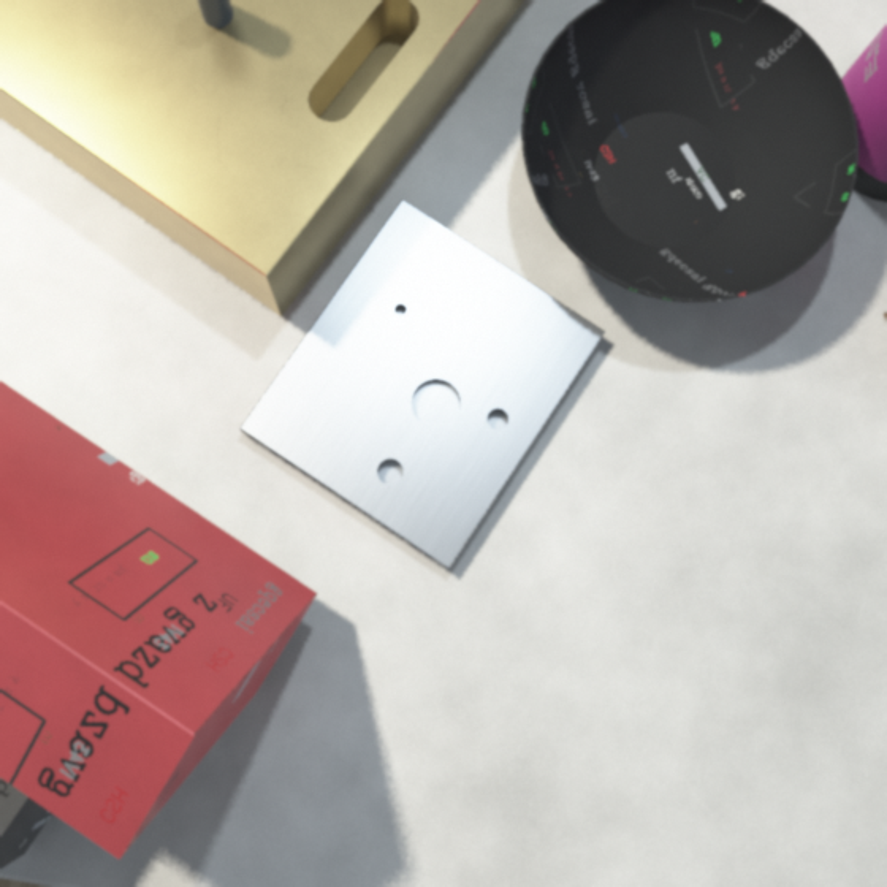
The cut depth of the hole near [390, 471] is 0.6 cm.
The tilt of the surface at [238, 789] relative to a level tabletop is 0°.
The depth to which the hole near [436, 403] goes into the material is 0.4 cm.
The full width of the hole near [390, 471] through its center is 0.9 cm.
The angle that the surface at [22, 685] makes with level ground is 28°.
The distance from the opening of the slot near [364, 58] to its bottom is 2.4 cm.
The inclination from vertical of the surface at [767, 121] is 47°.
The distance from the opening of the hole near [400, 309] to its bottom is 0.6 cm.
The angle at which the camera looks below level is 81°.
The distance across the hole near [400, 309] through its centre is 0.5 cm.
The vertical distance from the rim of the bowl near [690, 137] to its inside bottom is 3.7 cm.
